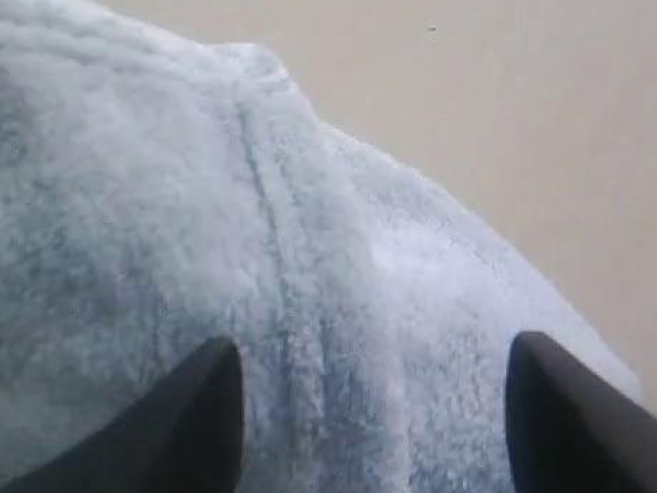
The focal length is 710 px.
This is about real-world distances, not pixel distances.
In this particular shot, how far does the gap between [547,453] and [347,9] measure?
0.307 metres

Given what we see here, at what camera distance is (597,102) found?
0.955 feet

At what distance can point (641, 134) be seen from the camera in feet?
0.912

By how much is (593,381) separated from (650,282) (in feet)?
0.570

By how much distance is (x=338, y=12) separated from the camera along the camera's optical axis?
0.366 metres

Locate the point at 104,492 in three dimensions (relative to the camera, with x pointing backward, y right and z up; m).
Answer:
(-0.071, -0.022, -0.024)

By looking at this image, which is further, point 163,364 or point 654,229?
point 654,229

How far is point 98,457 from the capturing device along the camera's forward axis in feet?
0.261

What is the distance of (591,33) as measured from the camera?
1.010 feet

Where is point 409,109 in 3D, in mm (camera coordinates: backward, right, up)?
(-323, 37, 63)

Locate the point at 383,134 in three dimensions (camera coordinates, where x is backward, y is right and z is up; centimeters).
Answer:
(-32.2, 2.5, 5.1)

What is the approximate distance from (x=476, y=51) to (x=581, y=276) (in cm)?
12.4

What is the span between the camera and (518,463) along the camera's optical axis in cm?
11.3

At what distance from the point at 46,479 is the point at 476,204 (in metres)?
0.236

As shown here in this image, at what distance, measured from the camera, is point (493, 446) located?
0.467 ft

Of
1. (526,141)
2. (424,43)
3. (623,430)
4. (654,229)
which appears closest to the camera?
(623,430)

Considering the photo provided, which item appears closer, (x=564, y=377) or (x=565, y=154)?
(x=564, y=377)

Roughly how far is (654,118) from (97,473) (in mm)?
267

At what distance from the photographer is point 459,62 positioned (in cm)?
32.6

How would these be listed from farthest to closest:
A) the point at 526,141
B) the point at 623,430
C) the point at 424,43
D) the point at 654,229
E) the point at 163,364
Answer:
1. the point at 424,43
2. the point at 526,141
3. the point at 654,229
4. the point at 163,364
5. the point at 623,430

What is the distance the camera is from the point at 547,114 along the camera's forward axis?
11.69 inches

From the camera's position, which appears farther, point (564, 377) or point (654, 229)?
point (654, 229)

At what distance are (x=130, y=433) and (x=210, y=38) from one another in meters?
0.332
